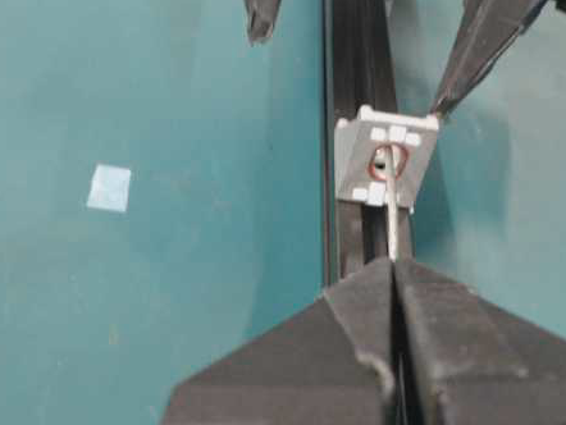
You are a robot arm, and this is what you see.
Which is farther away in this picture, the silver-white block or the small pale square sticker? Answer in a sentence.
I'd go with the small pale square sticker.
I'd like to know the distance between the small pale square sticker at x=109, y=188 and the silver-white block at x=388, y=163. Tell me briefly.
About 9.3cm apart.
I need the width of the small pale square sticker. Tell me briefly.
About 1.1cm.
